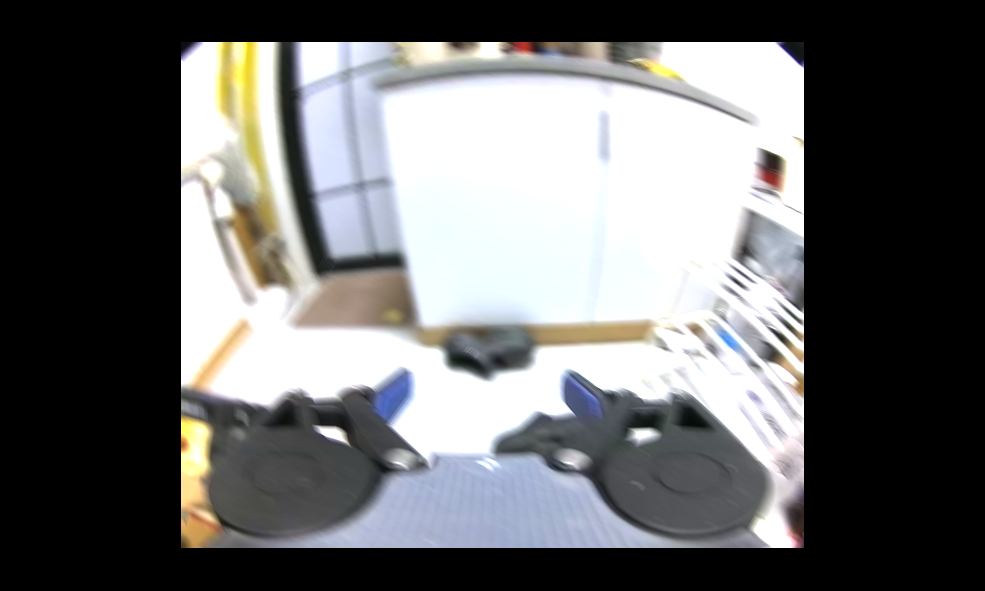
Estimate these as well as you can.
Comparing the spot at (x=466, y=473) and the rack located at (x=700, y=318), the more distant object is the rack located at (x=700, y=318).
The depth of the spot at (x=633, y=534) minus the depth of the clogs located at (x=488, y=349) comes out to -71.7 centimeters.
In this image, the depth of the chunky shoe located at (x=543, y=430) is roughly 52.8 centimeters.
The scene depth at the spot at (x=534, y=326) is 81.3 centimeters.
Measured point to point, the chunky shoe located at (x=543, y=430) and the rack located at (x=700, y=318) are 48.3 centimeters apart.
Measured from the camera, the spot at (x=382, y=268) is 130.0 centimeters away.
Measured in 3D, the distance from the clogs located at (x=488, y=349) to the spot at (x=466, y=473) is 70.2 centimeters.
